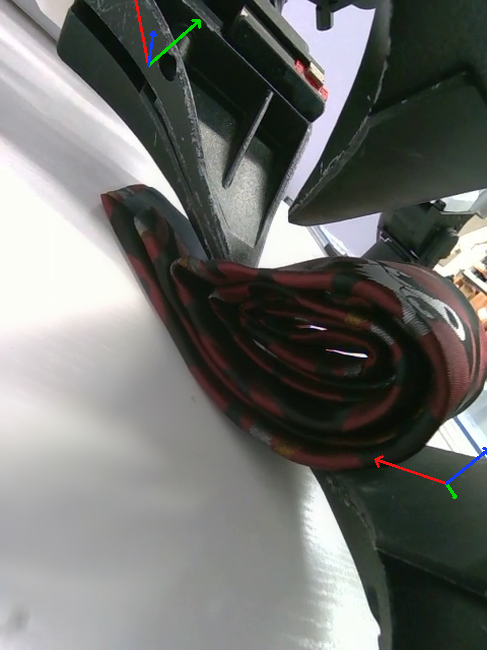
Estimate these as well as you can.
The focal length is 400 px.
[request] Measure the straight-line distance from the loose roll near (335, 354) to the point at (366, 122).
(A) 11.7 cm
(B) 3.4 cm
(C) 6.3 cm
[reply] C
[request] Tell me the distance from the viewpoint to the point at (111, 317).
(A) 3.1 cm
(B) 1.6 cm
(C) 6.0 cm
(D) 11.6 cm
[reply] D
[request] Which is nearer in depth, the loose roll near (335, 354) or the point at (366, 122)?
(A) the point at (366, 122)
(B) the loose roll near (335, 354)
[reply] A
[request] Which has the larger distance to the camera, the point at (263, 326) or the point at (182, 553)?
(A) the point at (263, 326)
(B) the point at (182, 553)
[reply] A
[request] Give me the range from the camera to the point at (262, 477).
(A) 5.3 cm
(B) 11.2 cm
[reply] B
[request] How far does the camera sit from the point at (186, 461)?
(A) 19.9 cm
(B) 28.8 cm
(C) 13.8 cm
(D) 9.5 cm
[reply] D
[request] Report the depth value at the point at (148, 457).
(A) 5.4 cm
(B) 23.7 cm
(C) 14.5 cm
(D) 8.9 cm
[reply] D
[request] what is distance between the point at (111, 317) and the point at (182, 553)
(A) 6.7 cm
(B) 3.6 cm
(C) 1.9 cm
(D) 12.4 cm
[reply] A
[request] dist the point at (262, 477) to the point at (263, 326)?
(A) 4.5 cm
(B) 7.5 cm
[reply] A
